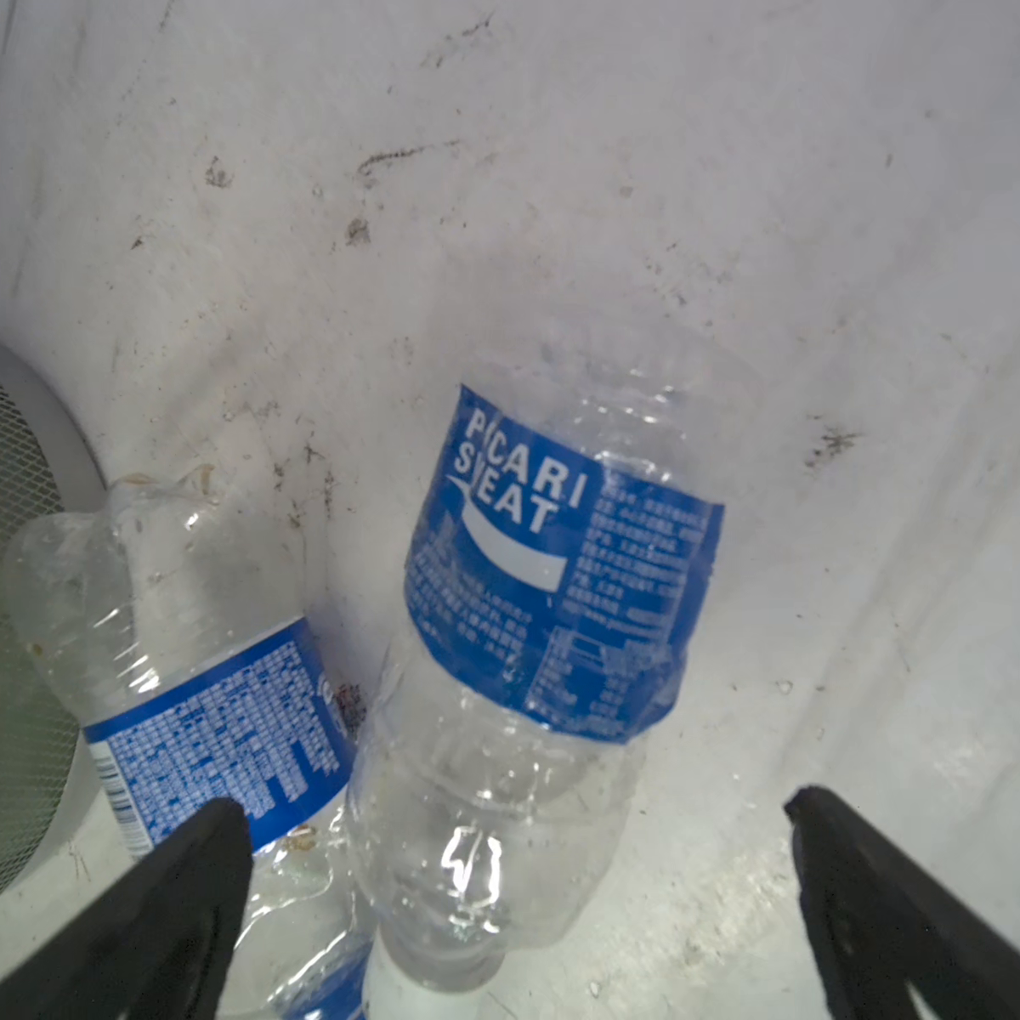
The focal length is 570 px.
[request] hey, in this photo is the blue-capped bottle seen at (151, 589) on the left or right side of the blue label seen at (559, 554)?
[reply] left
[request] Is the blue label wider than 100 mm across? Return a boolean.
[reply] false
